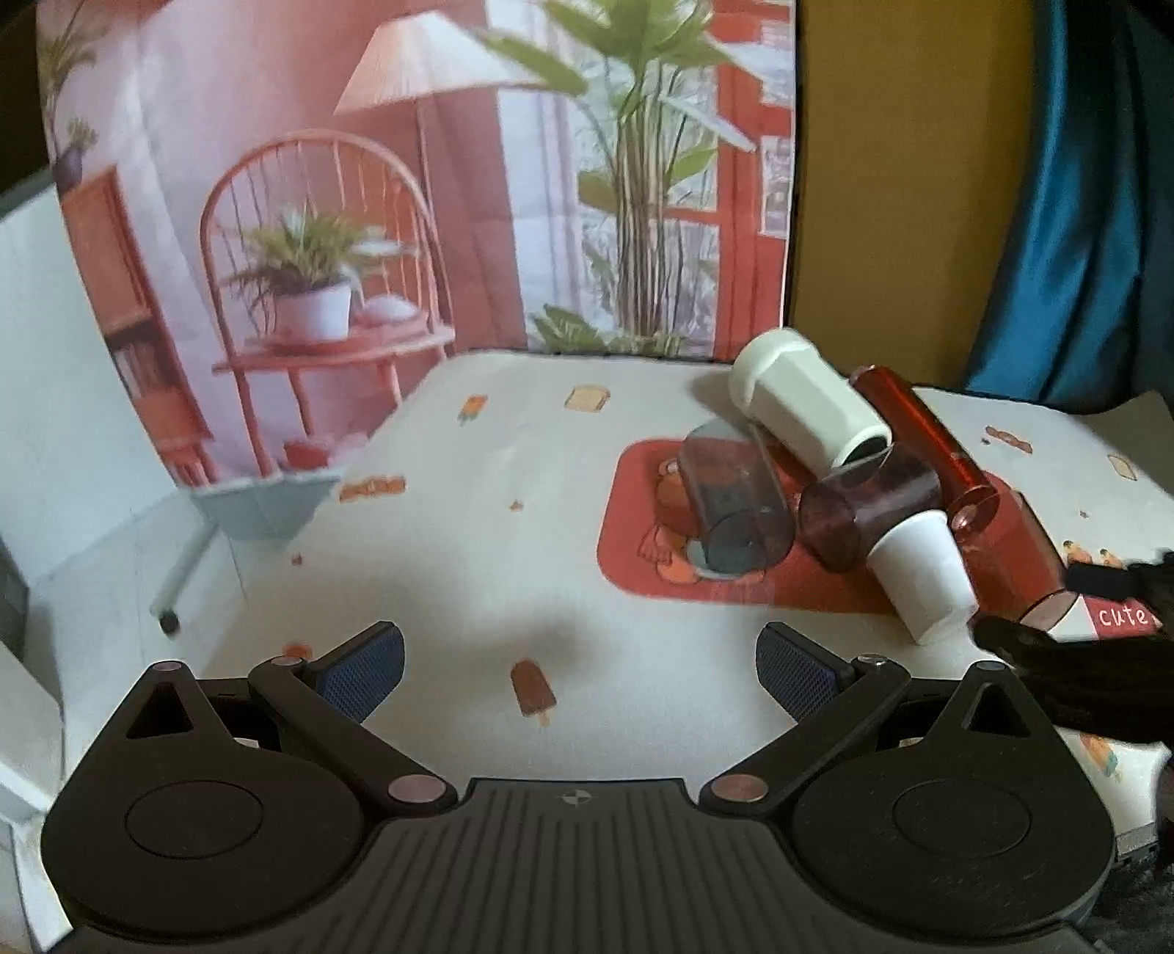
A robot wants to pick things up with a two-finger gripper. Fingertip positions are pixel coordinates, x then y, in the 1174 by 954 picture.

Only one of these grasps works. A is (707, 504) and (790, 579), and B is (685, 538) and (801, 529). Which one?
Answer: B

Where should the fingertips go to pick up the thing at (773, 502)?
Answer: [[667, 506], [790, 489]]

